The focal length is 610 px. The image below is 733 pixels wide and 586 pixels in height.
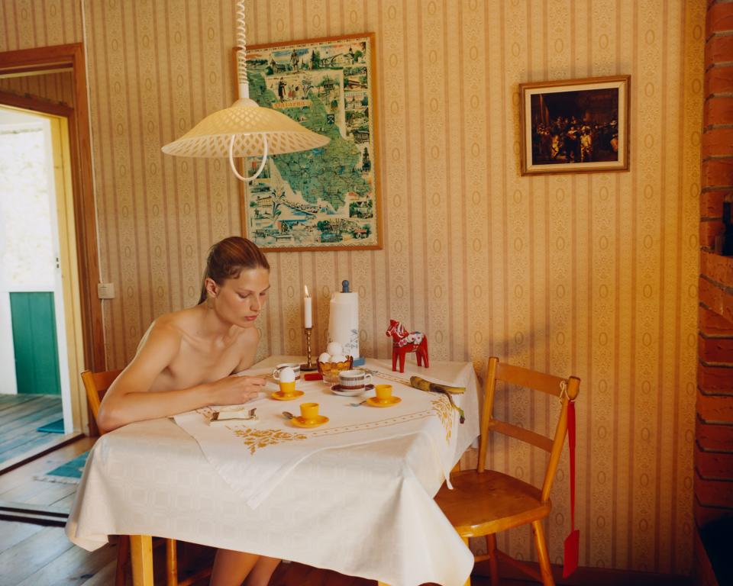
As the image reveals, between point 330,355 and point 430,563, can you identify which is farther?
point 330,355

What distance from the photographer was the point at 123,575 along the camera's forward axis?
86.4 inches

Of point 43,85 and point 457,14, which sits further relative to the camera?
point 43,85

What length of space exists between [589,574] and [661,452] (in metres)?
0.56

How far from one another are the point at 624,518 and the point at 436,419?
119 centimetres

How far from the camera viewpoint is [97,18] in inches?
110

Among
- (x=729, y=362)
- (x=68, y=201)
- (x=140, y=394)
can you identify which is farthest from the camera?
(x=68, y=201)

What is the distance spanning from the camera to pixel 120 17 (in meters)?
2.77

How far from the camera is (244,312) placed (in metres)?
2.04

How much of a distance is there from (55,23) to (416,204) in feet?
6.27

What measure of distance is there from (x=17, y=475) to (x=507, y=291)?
2926mm

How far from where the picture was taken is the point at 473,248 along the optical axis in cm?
246

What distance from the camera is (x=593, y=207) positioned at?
7.61 feet

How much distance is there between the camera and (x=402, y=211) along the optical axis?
2520 mm

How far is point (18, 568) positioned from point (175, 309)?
4.02 feet

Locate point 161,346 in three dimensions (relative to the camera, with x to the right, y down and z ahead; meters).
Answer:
(-0.65, 0.17, 1.93)

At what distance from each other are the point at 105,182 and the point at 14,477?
5.98ft

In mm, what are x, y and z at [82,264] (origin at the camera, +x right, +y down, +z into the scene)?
(-1907, -193, 4109)

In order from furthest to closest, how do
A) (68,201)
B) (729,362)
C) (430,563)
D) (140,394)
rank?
(68,201)
(729,362)
(140,394)
(430,563)

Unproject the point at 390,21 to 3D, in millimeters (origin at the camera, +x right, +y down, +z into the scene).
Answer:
(97, -1095, 2465)

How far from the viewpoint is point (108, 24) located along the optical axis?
9.14 feet

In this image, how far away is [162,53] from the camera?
2734 mm

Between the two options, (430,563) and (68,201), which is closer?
(430,563)
